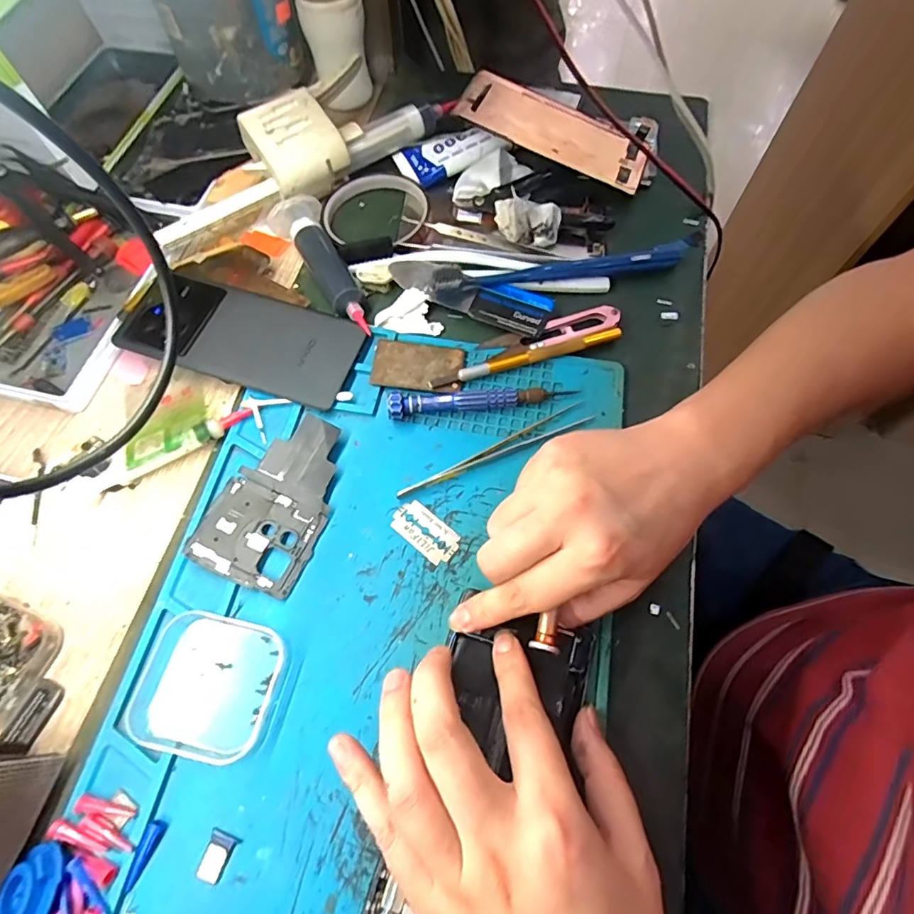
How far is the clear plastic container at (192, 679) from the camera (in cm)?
25.9
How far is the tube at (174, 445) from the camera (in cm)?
31.3
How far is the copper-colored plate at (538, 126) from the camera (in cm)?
41.9
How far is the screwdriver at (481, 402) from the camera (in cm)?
32.5
